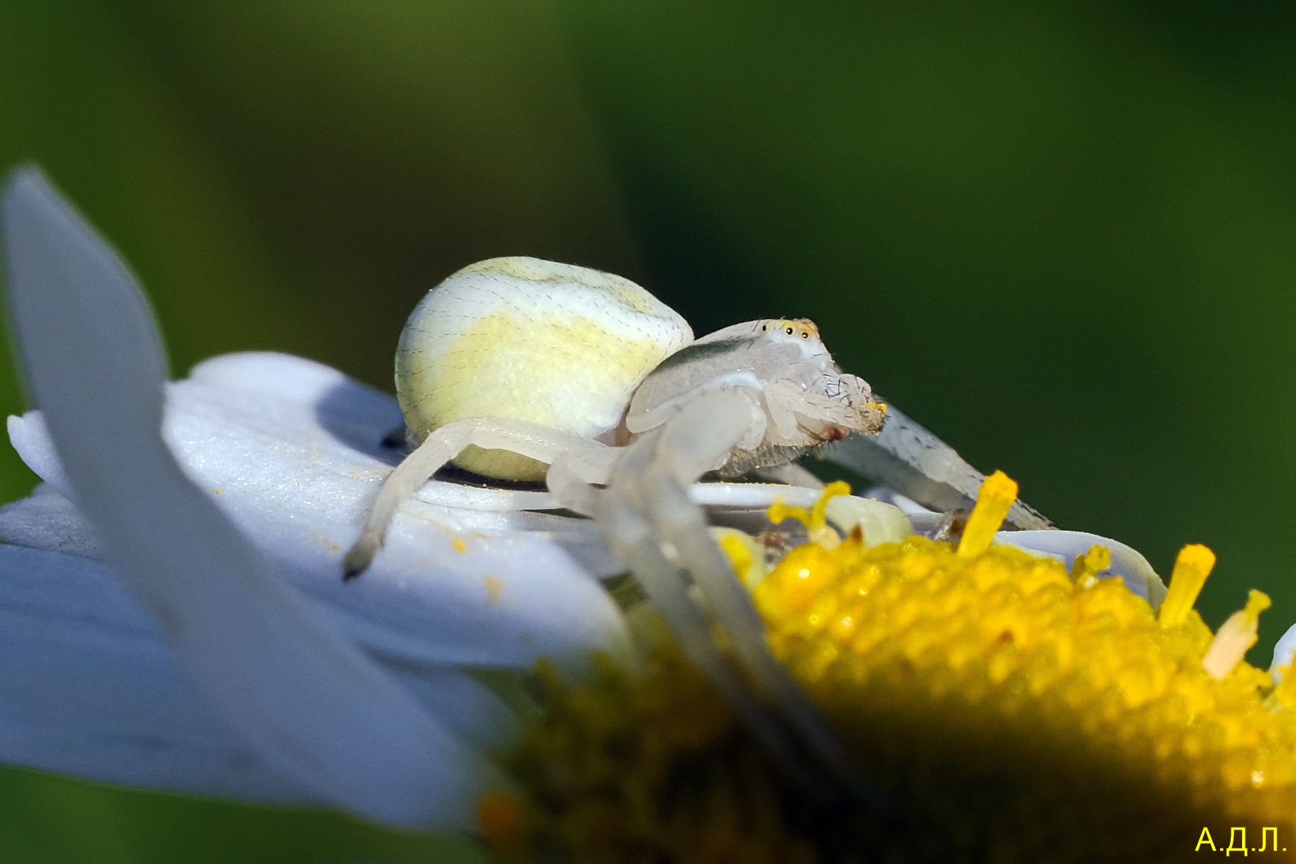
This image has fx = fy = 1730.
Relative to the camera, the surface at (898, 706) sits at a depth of 24 mm.
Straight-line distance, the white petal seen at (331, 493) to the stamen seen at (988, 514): 11 mm.
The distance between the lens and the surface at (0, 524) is 29 mm.
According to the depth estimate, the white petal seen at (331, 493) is 29 mm from the camera.
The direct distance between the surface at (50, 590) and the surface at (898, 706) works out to 13 mm.
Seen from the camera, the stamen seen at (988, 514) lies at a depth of 29 mm.
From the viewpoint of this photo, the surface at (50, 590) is 27 mm away.
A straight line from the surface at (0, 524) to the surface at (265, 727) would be 10 mm long.
